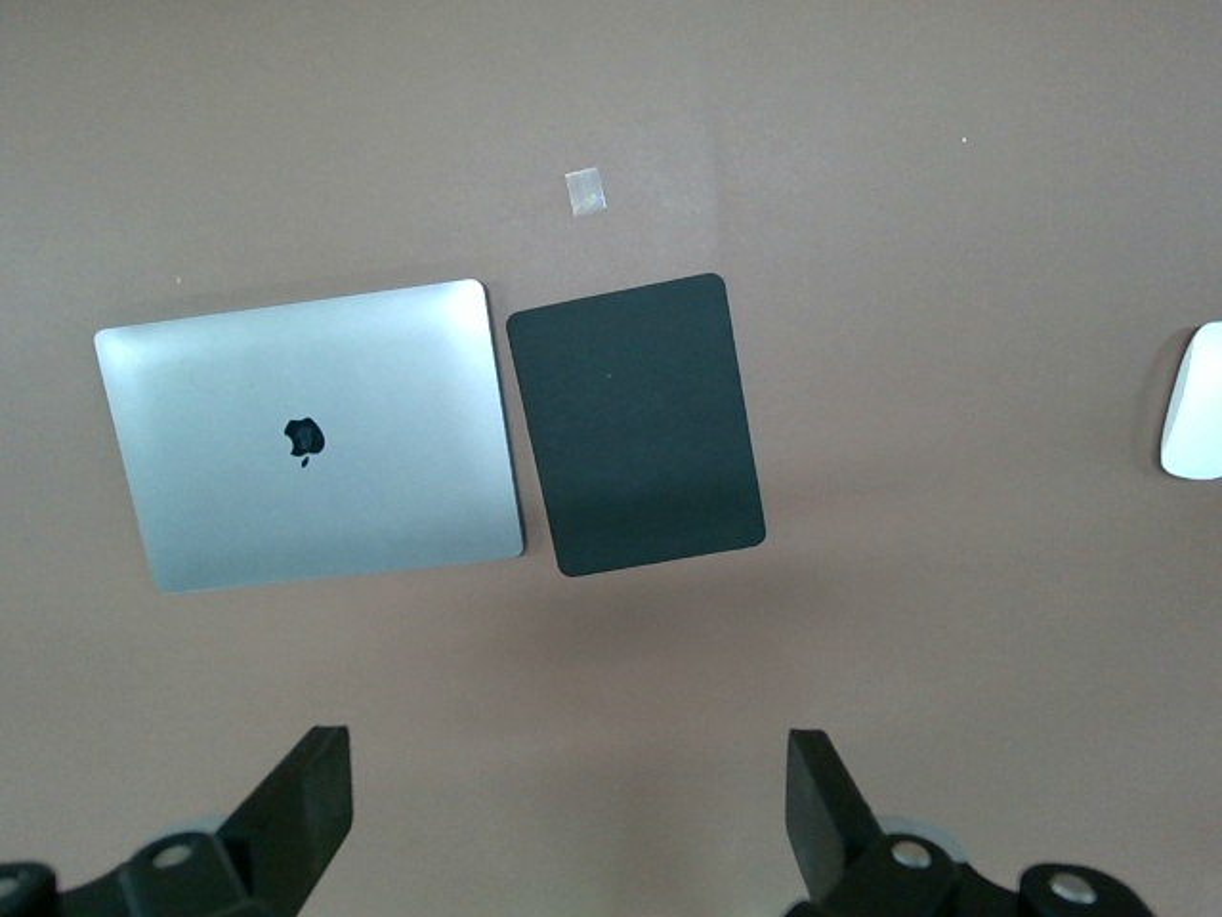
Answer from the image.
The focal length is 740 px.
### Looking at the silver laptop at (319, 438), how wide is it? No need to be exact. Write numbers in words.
twenty-one centimetres

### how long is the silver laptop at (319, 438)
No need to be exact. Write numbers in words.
thirty centimetres

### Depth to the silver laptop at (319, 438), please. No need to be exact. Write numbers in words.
fifty-six centimetres

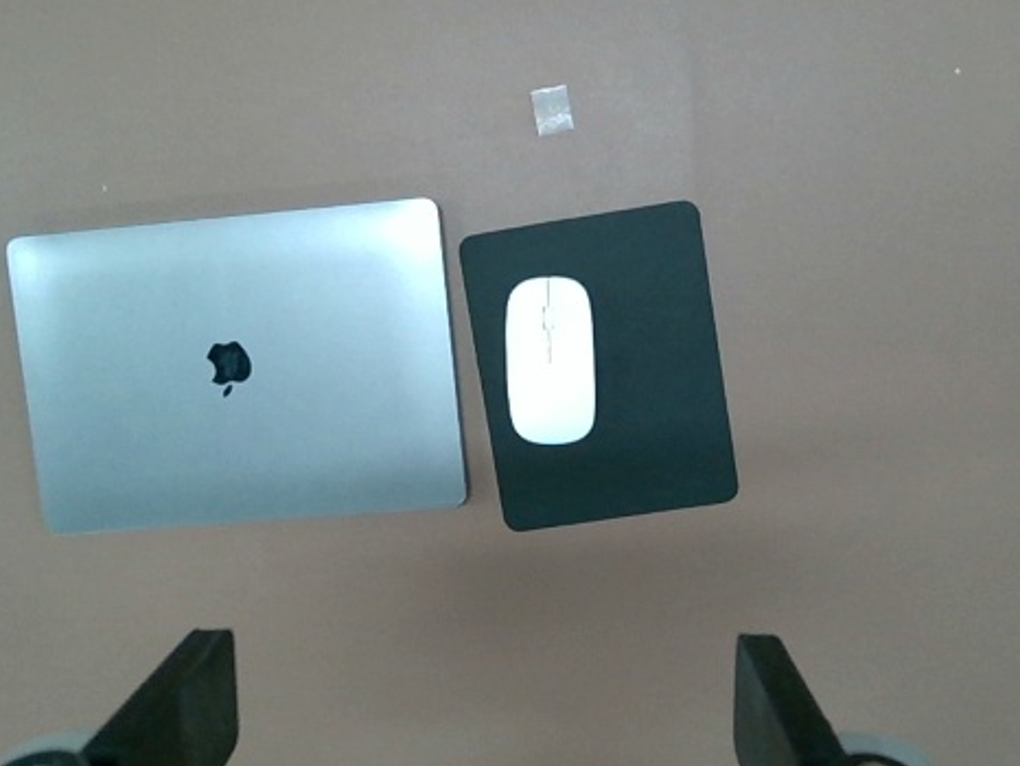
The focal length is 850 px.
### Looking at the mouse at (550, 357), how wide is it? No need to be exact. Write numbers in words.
six centimetres

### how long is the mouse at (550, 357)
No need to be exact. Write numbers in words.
eleven centimetres

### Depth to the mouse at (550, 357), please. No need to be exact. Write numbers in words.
fifty-seven centimetres

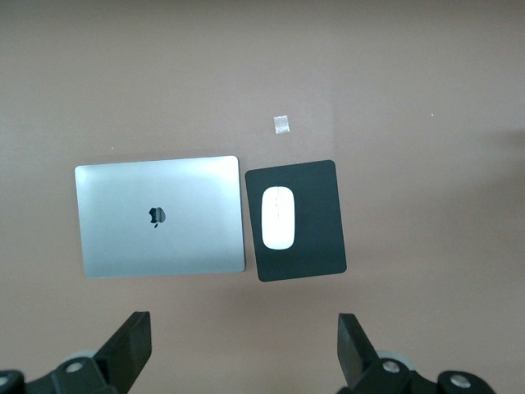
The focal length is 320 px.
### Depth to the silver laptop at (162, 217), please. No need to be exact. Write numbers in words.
fifty-eight centimetres

